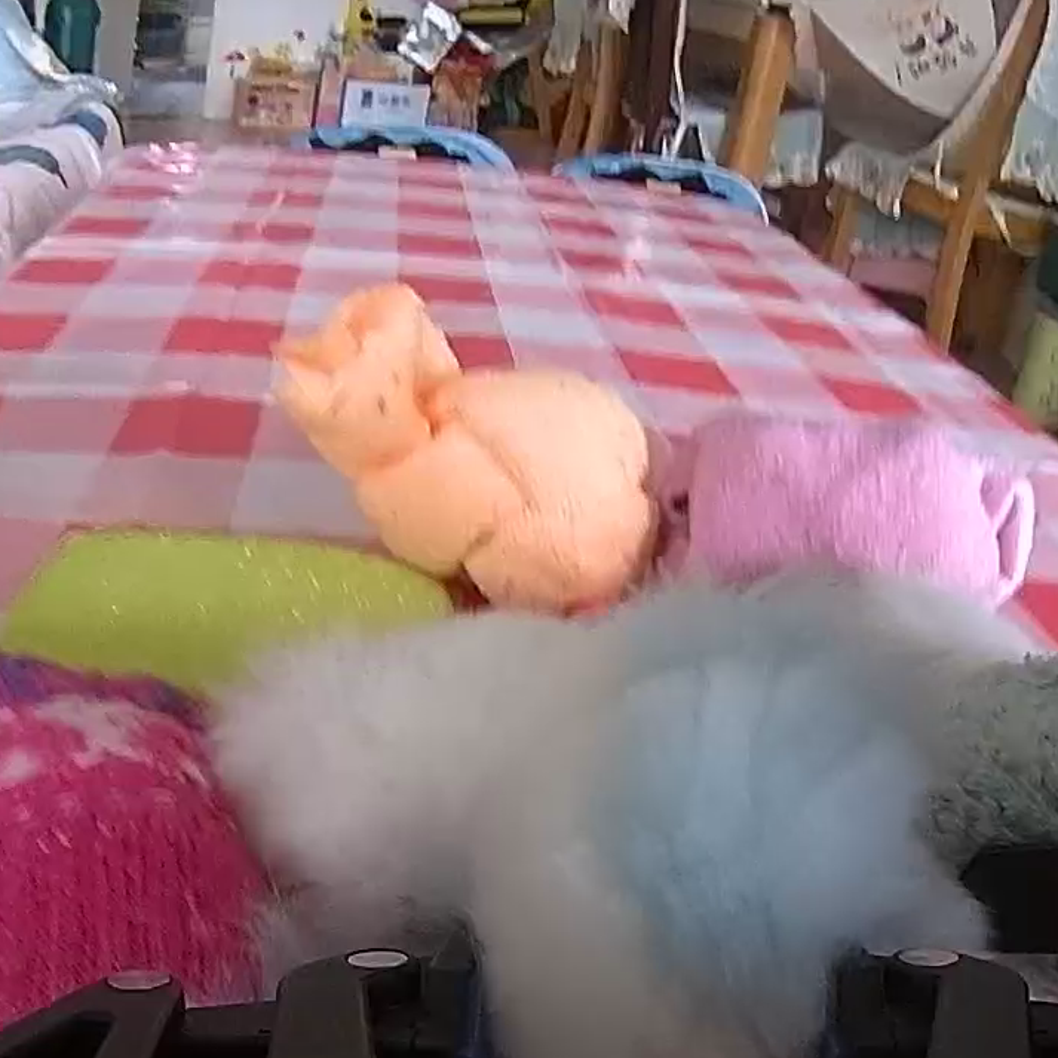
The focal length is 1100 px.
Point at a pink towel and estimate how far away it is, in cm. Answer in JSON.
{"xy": [760, 494], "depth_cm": 27.2}
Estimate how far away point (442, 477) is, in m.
0.256
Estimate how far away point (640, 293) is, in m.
0.609
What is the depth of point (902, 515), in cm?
26.6
